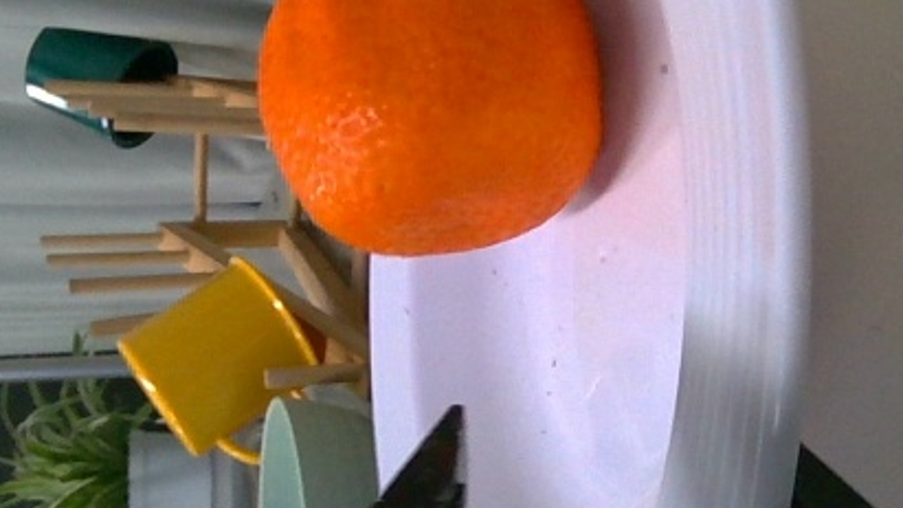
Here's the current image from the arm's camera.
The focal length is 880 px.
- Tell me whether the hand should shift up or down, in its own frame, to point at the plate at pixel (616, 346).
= down
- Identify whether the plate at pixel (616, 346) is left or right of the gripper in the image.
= right
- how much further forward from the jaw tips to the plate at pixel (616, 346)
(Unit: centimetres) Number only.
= 7.4
